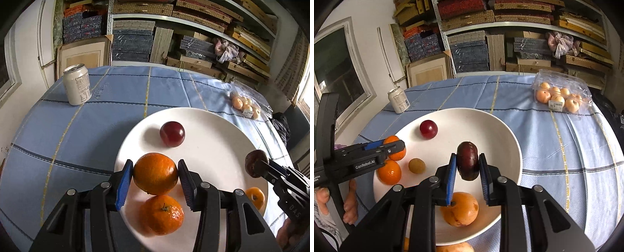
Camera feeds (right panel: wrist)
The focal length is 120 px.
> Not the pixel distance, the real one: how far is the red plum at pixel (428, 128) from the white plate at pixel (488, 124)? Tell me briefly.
Looks like 11.7 cm.
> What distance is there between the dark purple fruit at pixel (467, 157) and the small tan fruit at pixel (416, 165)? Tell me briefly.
My estimate is 11.3 cm.
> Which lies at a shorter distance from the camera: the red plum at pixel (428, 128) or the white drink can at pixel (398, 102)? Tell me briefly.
The red plum.
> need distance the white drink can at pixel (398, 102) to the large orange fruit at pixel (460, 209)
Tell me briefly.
I get 39.2 cm.
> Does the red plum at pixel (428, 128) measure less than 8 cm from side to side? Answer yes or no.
yes
